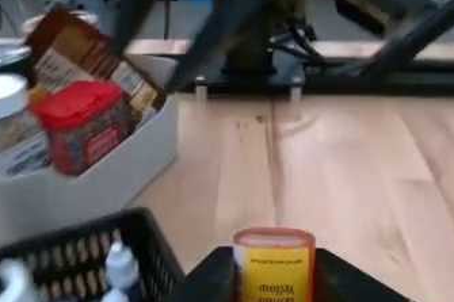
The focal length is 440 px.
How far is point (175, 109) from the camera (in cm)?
37.6
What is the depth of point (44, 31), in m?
0.334
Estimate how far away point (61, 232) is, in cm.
24.9
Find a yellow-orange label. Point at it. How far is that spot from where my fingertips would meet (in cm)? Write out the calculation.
Where the fingertips would meet: pixel (273, 271), depth ≈ 11.0 cm
Yellow-orange label: pixel (275, 267), depth ≈ 9.2 cm
Ahead = object depth - fingertip depth = 9.2 - 11.0 = -1.8 cm
Right of the fingertips ≈ -0.1 cm
Down from the fingertips ≈ -0.4 cm
Distance = √(ahead² + right² + down²) = √((-1.8)² + (-0.1)² + (-0.4)²) = 1.8 cm
